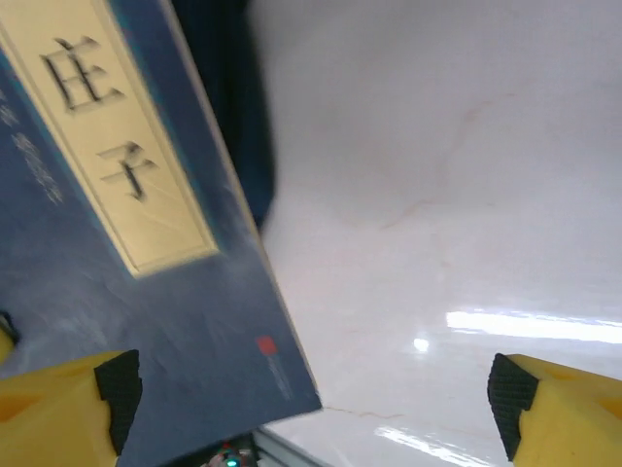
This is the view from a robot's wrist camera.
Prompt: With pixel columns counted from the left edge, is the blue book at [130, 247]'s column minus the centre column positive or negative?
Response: negative

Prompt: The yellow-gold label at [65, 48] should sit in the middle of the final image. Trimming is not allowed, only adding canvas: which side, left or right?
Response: left

